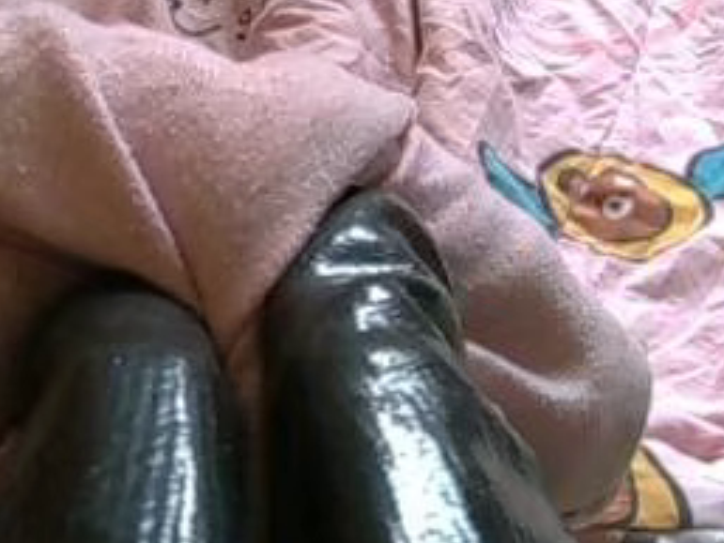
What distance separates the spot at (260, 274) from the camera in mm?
84
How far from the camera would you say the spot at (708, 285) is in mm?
475
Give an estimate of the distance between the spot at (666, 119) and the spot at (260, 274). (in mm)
508
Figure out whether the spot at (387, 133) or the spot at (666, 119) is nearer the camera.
spot at (387, 133)
